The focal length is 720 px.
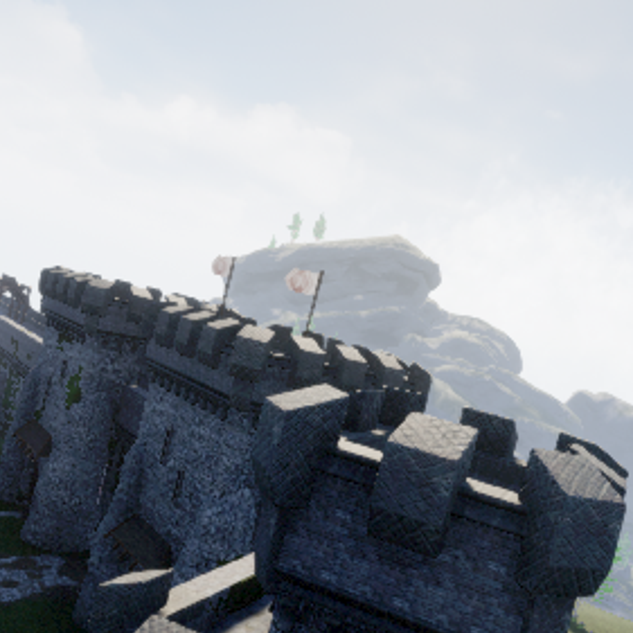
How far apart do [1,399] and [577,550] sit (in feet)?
234

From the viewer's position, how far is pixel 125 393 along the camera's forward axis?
4929 cm

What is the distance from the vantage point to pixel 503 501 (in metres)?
12.2

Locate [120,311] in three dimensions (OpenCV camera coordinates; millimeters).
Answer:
(-12447, 29, 48548)

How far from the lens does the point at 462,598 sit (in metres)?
12.3

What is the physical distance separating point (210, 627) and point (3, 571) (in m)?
27.6

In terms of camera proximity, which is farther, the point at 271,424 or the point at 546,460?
the point at 271,424

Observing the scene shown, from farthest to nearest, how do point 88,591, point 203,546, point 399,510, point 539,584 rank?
point 88,591, point 203,546, point 399,510, point 539,584

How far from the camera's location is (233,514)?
31.7m

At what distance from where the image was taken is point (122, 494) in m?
38.6

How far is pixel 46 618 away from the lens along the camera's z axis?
38.2m

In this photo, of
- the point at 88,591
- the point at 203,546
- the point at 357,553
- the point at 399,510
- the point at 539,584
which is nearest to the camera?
the point at 539,584

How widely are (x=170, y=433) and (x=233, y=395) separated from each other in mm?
6719

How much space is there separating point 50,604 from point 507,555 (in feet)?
114

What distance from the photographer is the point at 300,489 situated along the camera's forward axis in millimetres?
13598

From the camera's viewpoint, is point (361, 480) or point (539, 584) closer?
point (539, 584)

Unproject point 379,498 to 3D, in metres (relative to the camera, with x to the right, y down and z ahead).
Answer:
(1.17, 3.31, 12.57)

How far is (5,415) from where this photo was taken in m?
71.7

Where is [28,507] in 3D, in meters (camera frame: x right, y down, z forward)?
(-20.22, 13.98, 52.89)

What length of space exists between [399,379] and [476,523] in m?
23.3

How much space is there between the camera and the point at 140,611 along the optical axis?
696 inches

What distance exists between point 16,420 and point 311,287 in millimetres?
25589

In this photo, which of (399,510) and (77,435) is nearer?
(399,510)
